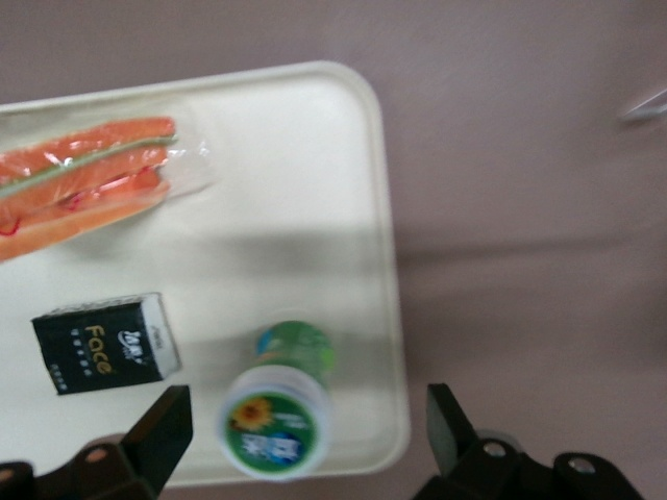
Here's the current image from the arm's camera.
pixel of the green gum: (279, 410)
the cream tray located at (313, 156) depth (from camera): 245 mm.
